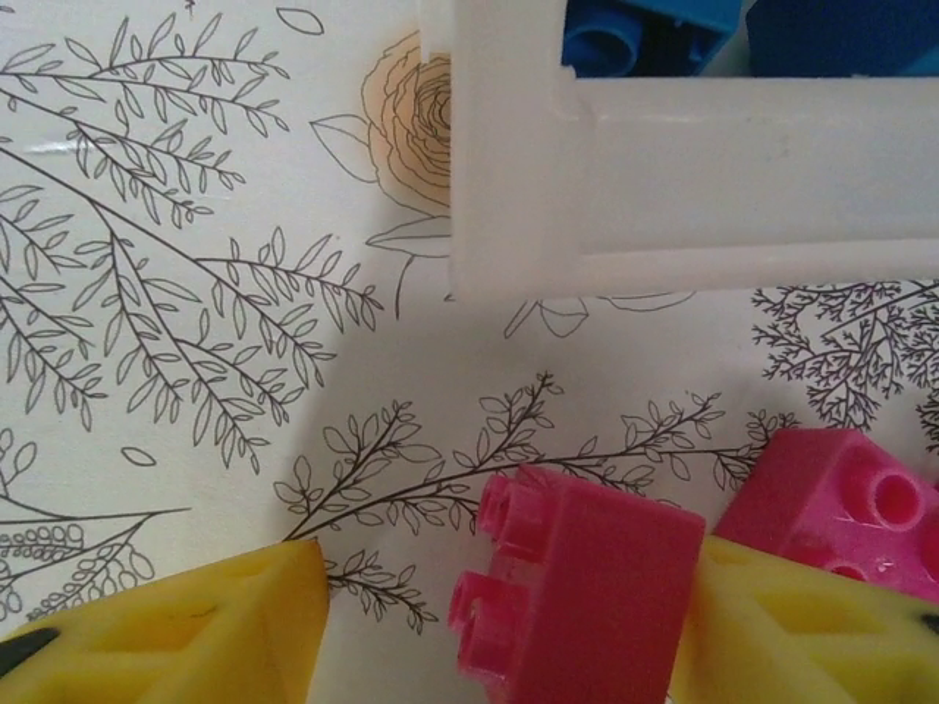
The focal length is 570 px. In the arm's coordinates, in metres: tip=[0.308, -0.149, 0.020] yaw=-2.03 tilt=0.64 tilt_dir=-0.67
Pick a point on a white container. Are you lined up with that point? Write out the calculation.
White container: pixel (660, 192)
Spot straight below the gripper: (485, 561)
Gap right in the image ~ 0.016 m
Gap up in the image ~ 0.048 m
Image right, in the arm's axes = (cos(yaw), sin(yaw)) = (cos(-2.03), sin(-2.03)) = (-0.443, -0.896)
Image up, in the arm's axes = (-sin(yaw), cos(yaw)) = (0.896, -0.443)
Move = gap right * image right + gap up * image up = 0.016 * (-0.443, -0.896) + 0.048 * (0.896, -0.443) = (0.036, -0.036) m
Goal = tip + move = (0.308, -0.149) + (0.036, -0.036) = (0.344, -0.185) m
Length of the move = sqrt(0.036**2 + (-0.036)**2) = 0.051 m
Lined up (within 0.02 m)? 0.051 >= 0.02, so no
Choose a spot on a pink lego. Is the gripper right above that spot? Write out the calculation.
Pink lego: pixel (587, 588)
Spot straight below the gripper: (485, 561)
Gap right in the image ~ 0.009 m
Gap up in the image ~ 0.001 m
Image right, in the arm's axes = (cos(yaw), sin(yaw)) = (cos(-2.03), sin(-2.03)) = (-0.443, -0.896)
Image up, in the arm's axes = (-sin(yaw), cos(yaw)) = (0.896, -0.443)
Move = gap right * image right + gap up * image up = 0.009 * (-0.443, -0.896) + 0.001 * (0.896, -0.443) = (-0.003, -0.009) m
Goal = tip + move = (0.308, -0.149) + (-0.003, -0.009) = (0.305, -0.158) m
Length of the move = sqrt((-0.003)**2 + (-0.009)**2) = 0.009 m
Lined up (within 0.02 m)? 0.009 < 0.02, so yes
